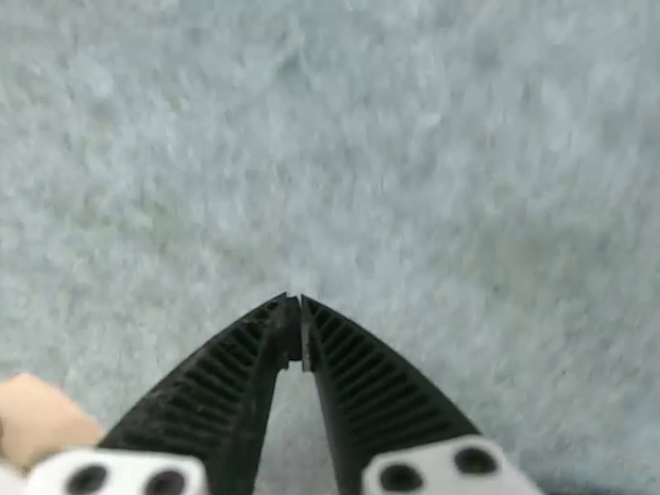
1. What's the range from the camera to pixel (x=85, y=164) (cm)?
approx. 18.5 cm
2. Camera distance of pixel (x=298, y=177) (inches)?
approx. 7.4 in
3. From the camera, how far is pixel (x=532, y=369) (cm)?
approx. 23.0 cm
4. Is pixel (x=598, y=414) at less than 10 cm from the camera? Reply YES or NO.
NO
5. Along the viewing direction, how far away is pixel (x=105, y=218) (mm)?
approx. 195 mm
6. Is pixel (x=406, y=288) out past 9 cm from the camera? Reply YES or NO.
YES
